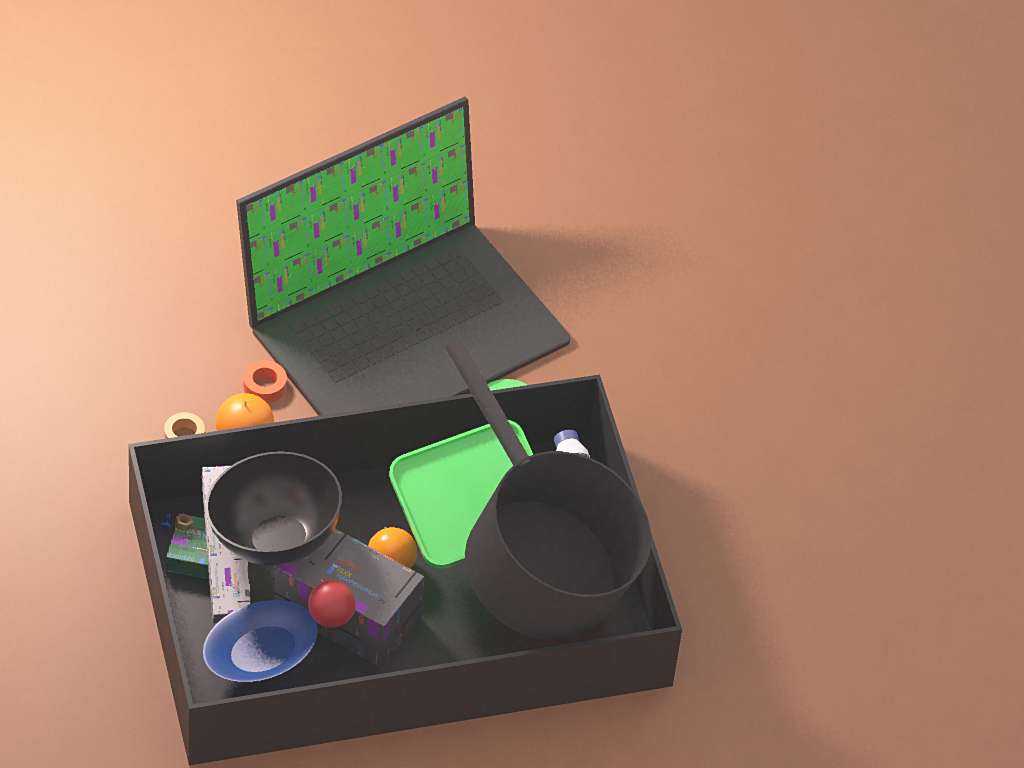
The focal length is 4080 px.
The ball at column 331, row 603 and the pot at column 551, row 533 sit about 0.3 metres from each other.
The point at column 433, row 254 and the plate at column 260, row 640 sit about 0.7 metres from each other.
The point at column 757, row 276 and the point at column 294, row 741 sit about 1.0 metres from each other.
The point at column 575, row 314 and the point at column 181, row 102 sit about 0.6 metres from each other.
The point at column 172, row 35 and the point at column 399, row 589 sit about 1.0 metres from each other.
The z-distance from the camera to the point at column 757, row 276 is 5.4 metres.
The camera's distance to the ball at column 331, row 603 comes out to 4.9 metres.
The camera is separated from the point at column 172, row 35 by 5.6 metres.
